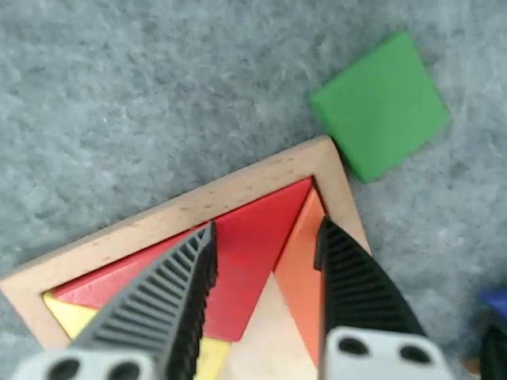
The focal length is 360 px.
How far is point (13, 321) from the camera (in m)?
0.13
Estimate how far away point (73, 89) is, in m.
0.11
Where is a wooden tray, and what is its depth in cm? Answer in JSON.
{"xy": [238, 185], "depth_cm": 12.1}
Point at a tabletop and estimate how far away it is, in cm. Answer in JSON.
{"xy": [119, 96], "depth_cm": 11.2}
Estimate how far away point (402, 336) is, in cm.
7.4
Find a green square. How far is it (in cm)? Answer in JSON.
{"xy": [380, 102], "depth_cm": 11.6}
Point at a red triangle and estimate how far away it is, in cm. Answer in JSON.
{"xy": [253, 253], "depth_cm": 12.8}
